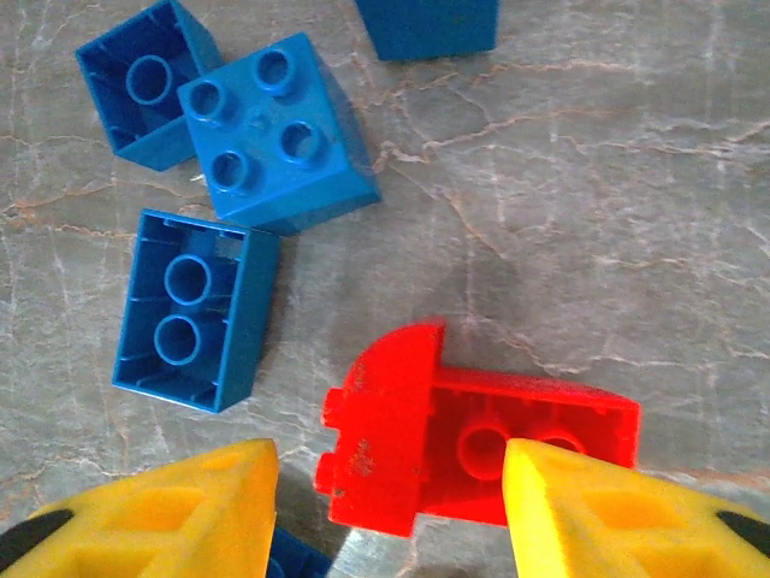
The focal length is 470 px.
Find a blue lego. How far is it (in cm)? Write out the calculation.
Pixel: (196, 313)
Edges: (126, 300), (265, 327)
Size in pixels = sqrt((265 - 126)^2 + (327 - 300)^2) = 142 px
True size: about 3.6 cm
Depth = focal length * true size / size in pixels = 470 * 3.6 / 142 = 11.9 cm
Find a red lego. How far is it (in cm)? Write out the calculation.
Pixel: (424, 426)
Edges: (322, 416), (635, 453)
Size in pixels = sqrt((635 - 322)^2 + (453 - 416)^2) = 315 px
True size: about 7.1 cm
Depth = focal length * true size / size in pixels = 470 * 7.1 / 315 = 10.6 cm
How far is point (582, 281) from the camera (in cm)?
12.6
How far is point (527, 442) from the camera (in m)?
0.087
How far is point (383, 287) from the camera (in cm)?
13.5
